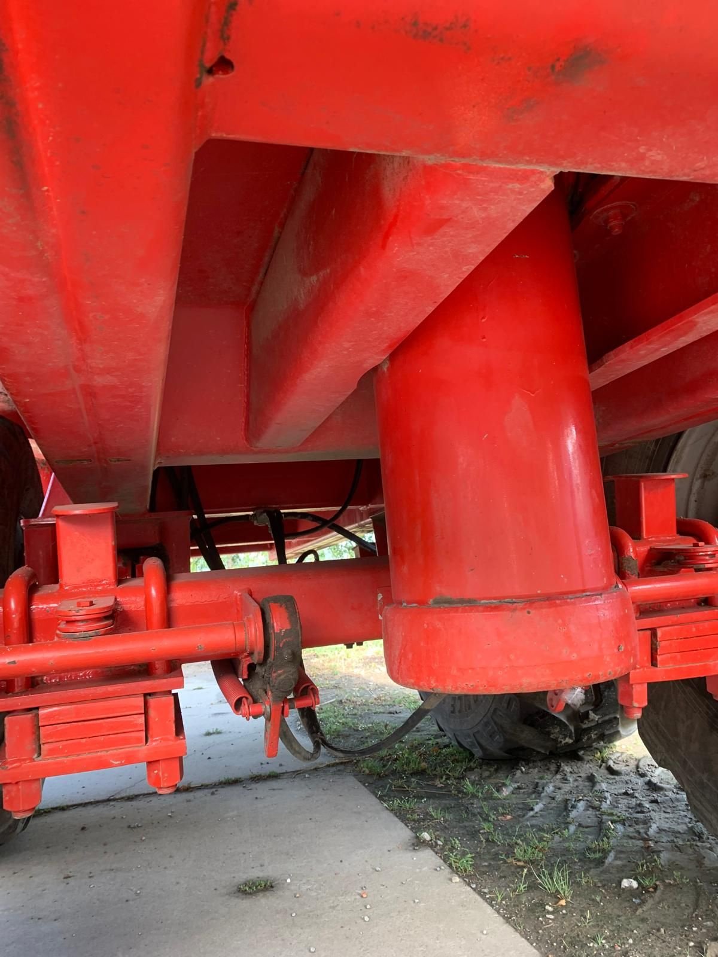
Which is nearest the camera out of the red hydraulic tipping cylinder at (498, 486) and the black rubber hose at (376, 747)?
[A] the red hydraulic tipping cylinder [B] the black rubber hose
A
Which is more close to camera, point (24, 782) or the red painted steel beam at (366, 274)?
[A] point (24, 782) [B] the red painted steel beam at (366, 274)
B
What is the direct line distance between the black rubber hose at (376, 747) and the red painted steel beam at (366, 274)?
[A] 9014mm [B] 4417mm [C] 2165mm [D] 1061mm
D
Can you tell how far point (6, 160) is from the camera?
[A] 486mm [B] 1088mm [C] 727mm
C
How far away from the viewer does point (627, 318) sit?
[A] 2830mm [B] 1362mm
B
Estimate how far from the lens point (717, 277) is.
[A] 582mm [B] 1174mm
B
